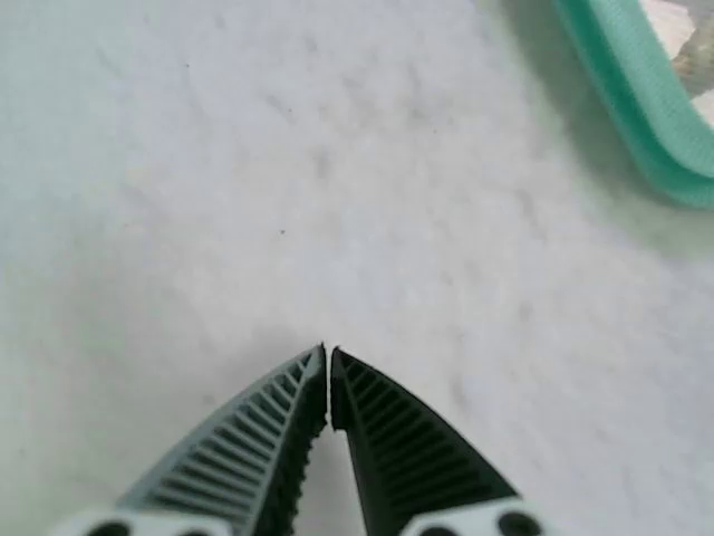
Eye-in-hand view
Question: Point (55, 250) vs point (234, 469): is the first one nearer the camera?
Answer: Nope

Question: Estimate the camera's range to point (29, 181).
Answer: 17.4cm

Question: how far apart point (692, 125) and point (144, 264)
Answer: 18.8cm

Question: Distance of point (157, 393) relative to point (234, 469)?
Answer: 8.6cm

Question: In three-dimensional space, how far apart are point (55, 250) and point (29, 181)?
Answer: 2.7cm

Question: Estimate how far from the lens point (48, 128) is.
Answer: 17.7cm

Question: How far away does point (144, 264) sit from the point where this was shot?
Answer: 16.8cm

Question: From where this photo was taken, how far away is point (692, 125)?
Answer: 16.9cm

